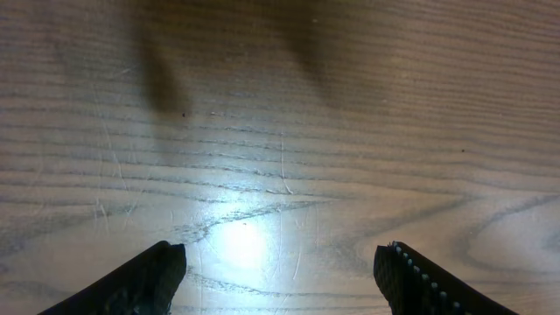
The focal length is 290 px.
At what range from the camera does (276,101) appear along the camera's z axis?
5.71 inches

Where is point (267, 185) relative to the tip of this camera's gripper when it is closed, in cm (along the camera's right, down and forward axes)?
(-0.7, -1.9, 6.5)

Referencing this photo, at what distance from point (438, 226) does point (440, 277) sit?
0.152 m

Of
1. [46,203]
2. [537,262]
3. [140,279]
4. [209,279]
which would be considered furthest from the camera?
[537,262]

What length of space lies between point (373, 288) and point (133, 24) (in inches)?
8.69

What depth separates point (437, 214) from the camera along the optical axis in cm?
19.7

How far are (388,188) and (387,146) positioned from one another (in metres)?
0.029

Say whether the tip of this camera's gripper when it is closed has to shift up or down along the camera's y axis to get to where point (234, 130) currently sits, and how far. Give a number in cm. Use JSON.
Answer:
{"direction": "up", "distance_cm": 4.8}

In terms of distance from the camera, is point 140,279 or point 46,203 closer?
point 140,279

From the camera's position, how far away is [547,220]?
224 millimetres

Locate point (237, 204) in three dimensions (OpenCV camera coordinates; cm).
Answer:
(-2.5, 2.6, 16.1)

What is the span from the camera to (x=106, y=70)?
124 mm

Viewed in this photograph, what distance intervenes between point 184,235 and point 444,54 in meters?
0.177

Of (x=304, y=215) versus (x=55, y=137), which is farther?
(x=304, y=215)

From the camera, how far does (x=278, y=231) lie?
17.3 cm

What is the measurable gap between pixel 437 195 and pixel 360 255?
6.6 cm

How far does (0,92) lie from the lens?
4.68 inches

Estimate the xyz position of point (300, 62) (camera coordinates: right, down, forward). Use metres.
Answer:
(0.009, -0.047, 0.141)

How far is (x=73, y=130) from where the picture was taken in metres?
0.130

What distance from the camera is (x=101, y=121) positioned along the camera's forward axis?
0.131 m

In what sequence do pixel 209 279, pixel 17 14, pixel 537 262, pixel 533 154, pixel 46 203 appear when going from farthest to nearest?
pixel 537 262
pixel 533 154
pixel 209 279
pixel 46 203
pixel 17 14

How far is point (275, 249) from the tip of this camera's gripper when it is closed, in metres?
0.086

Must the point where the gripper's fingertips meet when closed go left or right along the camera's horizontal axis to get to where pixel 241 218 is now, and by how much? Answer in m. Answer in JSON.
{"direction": "left", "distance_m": 0.022}

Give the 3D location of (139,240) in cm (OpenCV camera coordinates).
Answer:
(-7.9, 4.5, 15.6)

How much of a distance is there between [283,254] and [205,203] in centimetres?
6.1

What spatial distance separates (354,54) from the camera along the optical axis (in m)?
0.145
